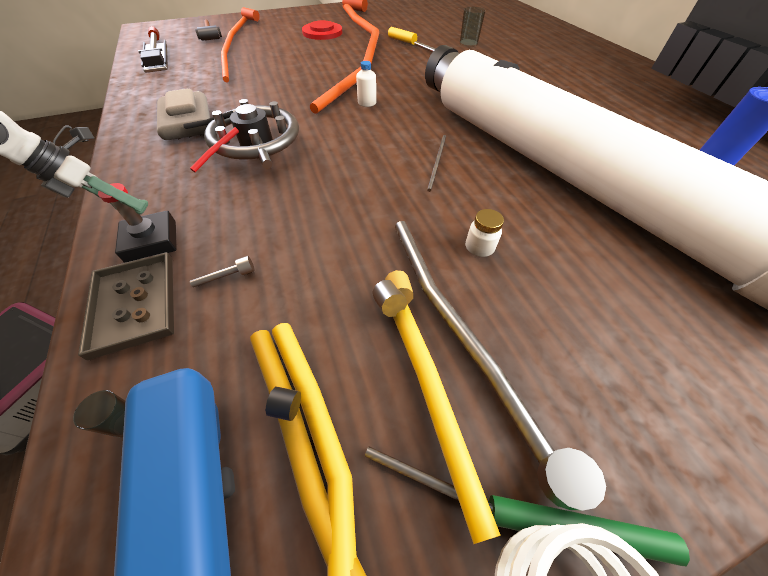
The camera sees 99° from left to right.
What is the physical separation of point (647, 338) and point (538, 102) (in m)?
0.639

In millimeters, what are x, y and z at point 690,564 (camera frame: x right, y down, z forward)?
(408, 368, 435)

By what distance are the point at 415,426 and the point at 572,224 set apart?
2.110ft

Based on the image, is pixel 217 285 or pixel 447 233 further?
pixel 447 233

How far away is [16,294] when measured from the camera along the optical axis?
62.77 inches

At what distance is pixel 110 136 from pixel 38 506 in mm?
1067

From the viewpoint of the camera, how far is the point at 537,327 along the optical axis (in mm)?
647

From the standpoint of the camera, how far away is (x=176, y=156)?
991 mm

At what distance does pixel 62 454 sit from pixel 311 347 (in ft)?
1.330

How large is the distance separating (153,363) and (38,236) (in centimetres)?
199.7

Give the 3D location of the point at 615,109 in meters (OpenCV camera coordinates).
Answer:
(0.843, -0.650, 1.190)

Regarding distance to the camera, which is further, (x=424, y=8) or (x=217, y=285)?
(x=424, y=8)

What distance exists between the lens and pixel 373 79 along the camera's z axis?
3.679 feet

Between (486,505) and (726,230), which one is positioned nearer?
(486,505)

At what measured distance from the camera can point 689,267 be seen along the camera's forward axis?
0.743 metres

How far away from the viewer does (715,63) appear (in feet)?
3.294

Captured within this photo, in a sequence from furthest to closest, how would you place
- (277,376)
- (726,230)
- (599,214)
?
1. (599,214)
2. (726,230)
3. (277,376)

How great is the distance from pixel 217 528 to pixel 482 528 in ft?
1.065

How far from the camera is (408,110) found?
3.850 feet

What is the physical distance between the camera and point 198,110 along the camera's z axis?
1069 millimetres

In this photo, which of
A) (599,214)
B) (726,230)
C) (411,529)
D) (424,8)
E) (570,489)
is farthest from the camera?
(424,8)

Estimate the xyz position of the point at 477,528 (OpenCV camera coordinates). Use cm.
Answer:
(11.7, 30.0, 40.8)

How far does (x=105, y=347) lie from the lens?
590mm
